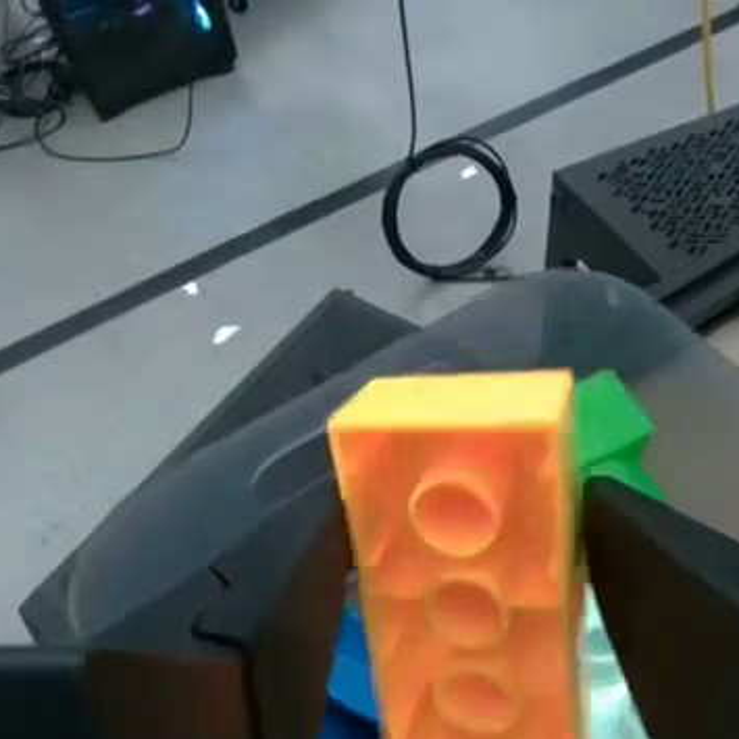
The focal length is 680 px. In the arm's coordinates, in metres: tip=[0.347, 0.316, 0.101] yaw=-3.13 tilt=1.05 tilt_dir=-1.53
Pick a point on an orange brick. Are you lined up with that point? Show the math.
Orange brick: pixel (452, 519)
Going straight down, the gripper lands at: (459, 499)
Error right in the image ~ -0.002 m
Error up in the image ~ -0.011 m
Image right, in the arm's axes = (cos(yaw), sin(yaw)) = (cos(-3.13), sin(-3.13)) = (-1.000, -0.012)
Image up, in the arm's axes = (-sin(yaw), cos(yaw)) = (0.012, -1.000)
Move = error right * image right + error up * image up = -0.002 * (-1.000, -0.012) + (-0.011) * (0.012, -1.000) = (0.002, 0.011) m
New position = tip + move = (0.347, 0.316) + (0.002, 0.011) = (0.349, 0.327) m
Distance to move = sqrt(0.002**2 + 0.011**2) = 0.011 m
Lined up (within 0.02 m)? 0.011 < 0.02, so yes
